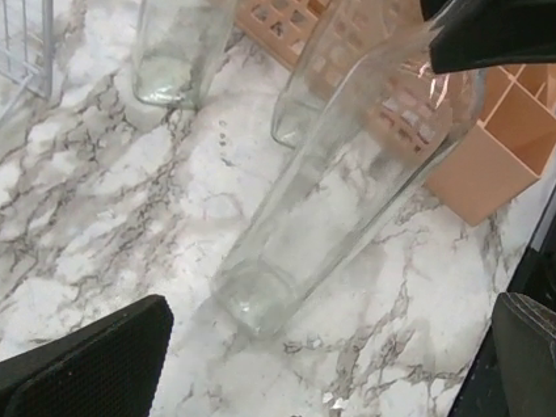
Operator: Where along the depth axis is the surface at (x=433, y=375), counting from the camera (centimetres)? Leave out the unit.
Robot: 41.3
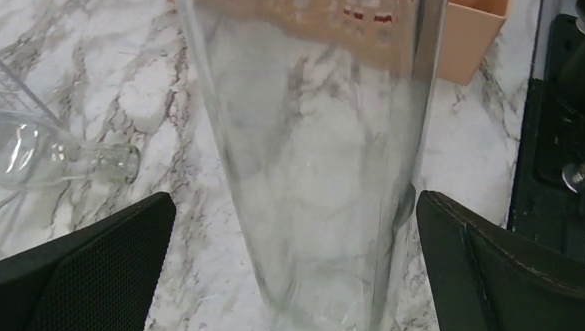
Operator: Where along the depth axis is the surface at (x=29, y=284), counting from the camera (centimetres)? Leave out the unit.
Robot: 7.7
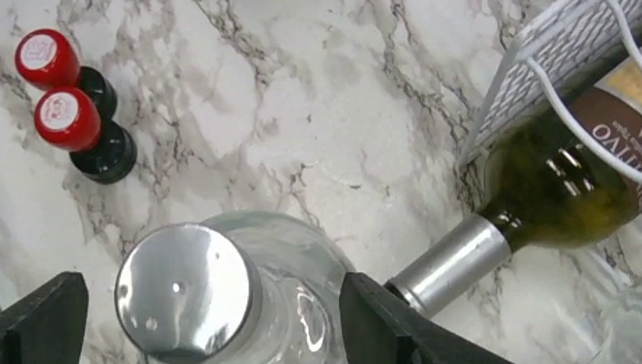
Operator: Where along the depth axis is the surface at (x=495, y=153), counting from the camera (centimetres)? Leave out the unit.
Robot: 33.2
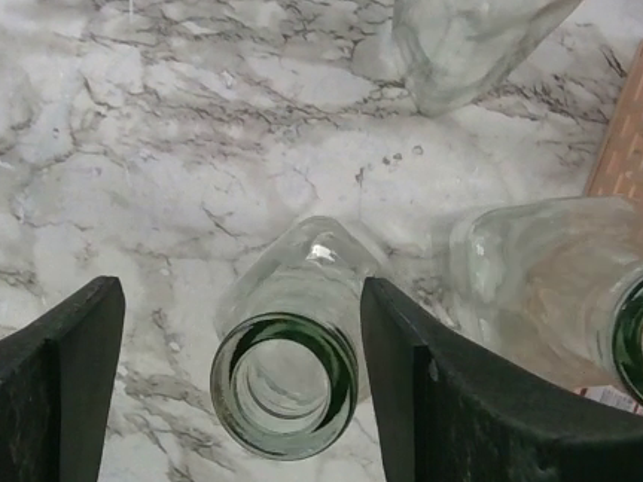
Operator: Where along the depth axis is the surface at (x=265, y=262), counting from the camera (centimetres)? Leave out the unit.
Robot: 38.6
